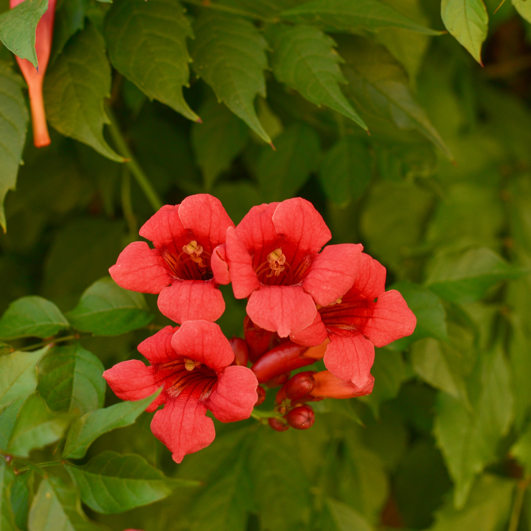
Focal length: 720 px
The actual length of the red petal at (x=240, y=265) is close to 2.1 centimeters.
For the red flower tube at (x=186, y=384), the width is 4.3 centimeters.
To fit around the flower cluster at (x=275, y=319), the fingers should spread 9.7 centimeters.
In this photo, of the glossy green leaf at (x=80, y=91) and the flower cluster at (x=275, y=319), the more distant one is the glossy green leaf.
